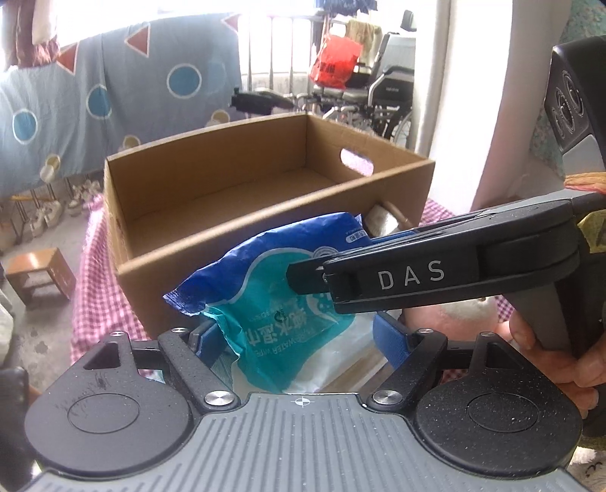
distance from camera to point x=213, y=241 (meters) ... 0.185
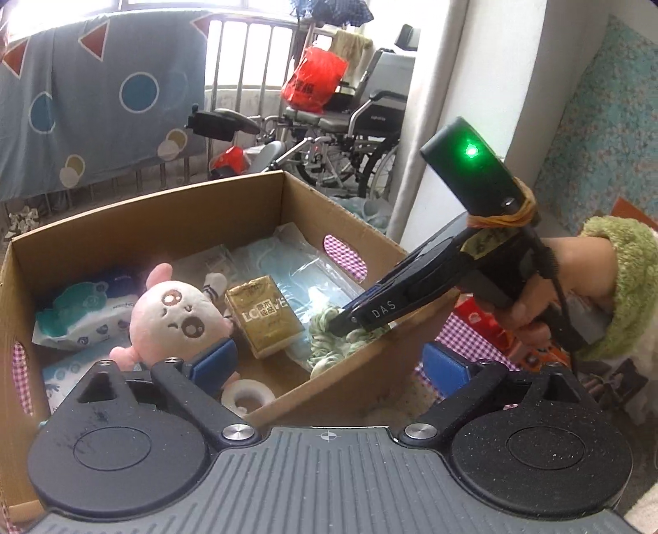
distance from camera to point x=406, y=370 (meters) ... 0.282
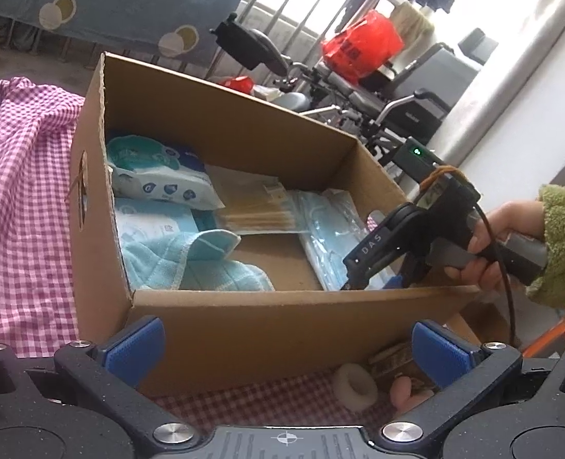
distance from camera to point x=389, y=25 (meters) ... 1.311
